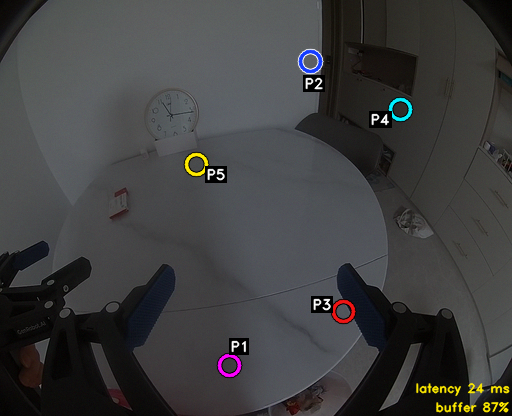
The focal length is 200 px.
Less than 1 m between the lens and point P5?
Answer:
Yes.
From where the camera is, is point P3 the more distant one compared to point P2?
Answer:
No.
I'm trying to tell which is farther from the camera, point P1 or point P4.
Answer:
Point P4.
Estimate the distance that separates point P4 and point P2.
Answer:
1.327 m.
